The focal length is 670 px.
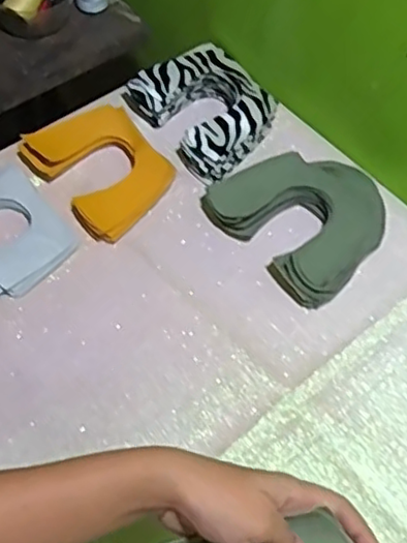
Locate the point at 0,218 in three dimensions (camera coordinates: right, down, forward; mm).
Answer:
(-228, -59, 723)

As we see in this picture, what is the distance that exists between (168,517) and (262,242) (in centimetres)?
39.9

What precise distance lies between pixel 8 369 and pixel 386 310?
1.295 feet

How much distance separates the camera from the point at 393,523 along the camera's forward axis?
2.030 feet

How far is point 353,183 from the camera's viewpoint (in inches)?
30.40

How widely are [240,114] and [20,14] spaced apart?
33.7cm

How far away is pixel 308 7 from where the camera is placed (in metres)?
0.759

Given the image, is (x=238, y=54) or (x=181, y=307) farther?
(x=238, y=54)

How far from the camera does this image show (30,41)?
90.7 cm

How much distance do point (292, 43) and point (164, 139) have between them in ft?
0.638

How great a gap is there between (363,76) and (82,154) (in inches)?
12.97

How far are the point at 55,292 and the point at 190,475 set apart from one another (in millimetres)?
339

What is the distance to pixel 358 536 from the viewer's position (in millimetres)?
444

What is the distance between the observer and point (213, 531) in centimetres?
40.2

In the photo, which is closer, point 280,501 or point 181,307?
point 280,501

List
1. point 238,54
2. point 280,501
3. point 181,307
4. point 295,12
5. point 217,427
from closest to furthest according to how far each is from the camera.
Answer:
point 280,501, point 217,427, point 181,307, point 295,12, point 238,54

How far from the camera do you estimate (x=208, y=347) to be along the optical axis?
68.5cm

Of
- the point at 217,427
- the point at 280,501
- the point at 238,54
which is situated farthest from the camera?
the point at 238,54

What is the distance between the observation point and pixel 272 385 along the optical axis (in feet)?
2.211

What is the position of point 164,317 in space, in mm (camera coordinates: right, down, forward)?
(-42, 46, 698)

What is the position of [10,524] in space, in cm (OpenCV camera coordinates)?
(-10.9, 14.2, 37.8)

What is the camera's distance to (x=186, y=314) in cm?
70.4

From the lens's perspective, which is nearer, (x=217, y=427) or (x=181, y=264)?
(x=217, y=427)
